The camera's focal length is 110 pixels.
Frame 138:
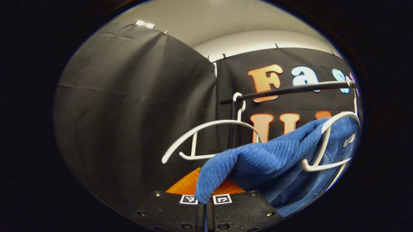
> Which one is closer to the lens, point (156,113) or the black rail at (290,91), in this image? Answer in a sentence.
The black rail at (290,91) is the nearer one.
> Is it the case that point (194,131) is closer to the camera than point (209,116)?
yes
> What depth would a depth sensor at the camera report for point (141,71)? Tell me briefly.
Roughly 0.425 meters.
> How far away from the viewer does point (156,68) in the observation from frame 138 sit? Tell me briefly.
0.495 meters from the camera.
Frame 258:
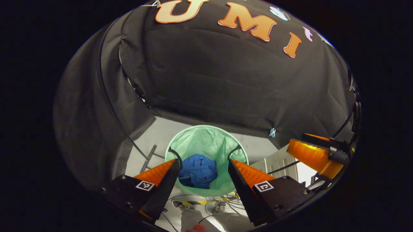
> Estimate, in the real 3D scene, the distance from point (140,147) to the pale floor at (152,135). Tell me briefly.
Just about 0.176 meters.
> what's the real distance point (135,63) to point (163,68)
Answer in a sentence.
My estimate is 0.257 meters.
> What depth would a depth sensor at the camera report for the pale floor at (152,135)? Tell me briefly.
About 0.893 meters from the camera.
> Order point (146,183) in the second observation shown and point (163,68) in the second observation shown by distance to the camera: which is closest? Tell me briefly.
Point (146,183) in the second observation shown.
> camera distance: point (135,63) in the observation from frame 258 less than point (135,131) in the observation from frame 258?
yes
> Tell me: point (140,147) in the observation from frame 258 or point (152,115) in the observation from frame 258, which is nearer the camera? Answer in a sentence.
Point (140,147) in the observation from frame 258 is the nearer one.
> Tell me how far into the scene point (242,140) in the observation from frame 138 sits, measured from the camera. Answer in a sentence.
Point (242,140) in the observation from frame 138 sits about 0.688 meters away.
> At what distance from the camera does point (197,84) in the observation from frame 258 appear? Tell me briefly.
About 0.736 meters.
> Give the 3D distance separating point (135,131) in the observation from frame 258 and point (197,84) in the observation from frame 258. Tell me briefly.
approx 0.759 meters
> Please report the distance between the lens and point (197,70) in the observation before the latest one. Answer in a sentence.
Its depth is about 0.794 meters.
